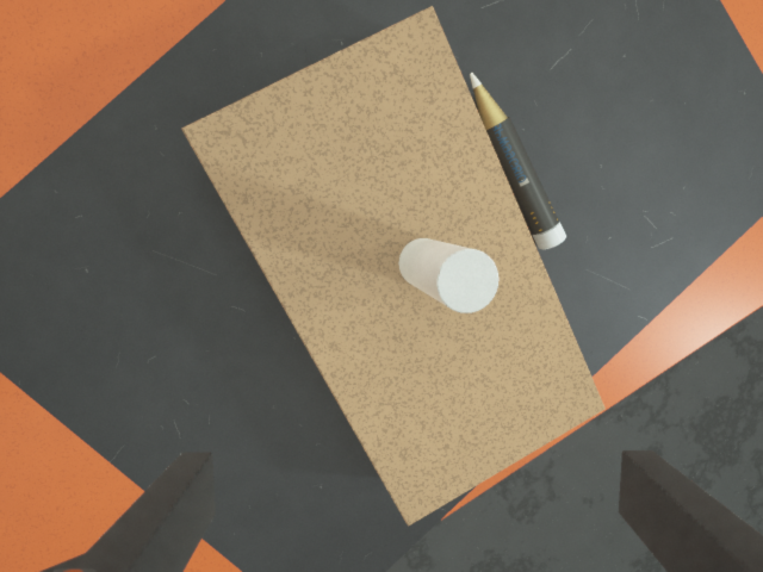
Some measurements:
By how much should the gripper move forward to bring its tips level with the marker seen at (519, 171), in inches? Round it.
About 8 inches along the axis.

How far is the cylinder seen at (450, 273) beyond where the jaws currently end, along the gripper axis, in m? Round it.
Approximately 0.10 meters.

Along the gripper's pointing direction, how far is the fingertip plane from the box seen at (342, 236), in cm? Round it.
About 16 centimeters, forward only.

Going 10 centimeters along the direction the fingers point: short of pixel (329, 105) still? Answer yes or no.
Yes

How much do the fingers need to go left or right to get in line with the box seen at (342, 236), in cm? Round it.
Just about 3 centimeters to the left.

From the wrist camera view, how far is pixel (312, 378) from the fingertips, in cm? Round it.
22 centimeters in a straight line.

